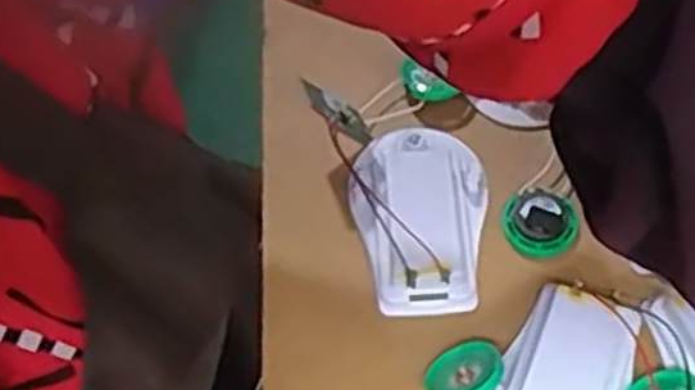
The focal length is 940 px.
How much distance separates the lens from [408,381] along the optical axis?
1.100 feet

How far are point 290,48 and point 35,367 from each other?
0.19 m

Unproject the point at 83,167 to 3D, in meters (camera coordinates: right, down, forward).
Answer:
(-0.069, -0.007, 0.246)

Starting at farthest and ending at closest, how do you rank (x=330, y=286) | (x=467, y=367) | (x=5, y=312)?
(x=330, y=286) > (x=467, y=367) > (x=5, y=312)

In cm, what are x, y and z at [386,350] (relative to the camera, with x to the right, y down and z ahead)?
(1.4, 5.7, 34.2)

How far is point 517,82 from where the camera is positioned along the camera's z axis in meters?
0.22

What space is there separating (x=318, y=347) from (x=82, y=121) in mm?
138

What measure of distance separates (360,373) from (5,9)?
0.606ft

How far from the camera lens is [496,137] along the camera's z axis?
0.39 metres

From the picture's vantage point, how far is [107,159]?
0.25 m

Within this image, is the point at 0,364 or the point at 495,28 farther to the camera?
the point at 0,364

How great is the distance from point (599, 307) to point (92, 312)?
6.85 inches

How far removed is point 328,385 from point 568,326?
87 millimetres

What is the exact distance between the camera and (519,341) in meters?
0.33

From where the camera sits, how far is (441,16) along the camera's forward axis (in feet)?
0.69

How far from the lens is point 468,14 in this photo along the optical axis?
209mm

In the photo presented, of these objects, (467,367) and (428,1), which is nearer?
(428,1)

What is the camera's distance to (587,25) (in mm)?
204

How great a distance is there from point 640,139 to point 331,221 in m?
0.17

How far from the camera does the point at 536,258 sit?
353 millimetres

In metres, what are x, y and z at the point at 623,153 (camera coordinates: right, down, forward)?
(0.064, -0.010, 0.219)

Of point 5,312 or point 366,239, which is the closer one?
point 5,312

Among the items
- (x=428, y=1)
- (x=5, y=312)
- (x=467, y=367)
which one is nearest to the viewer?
(x=428, y=1)
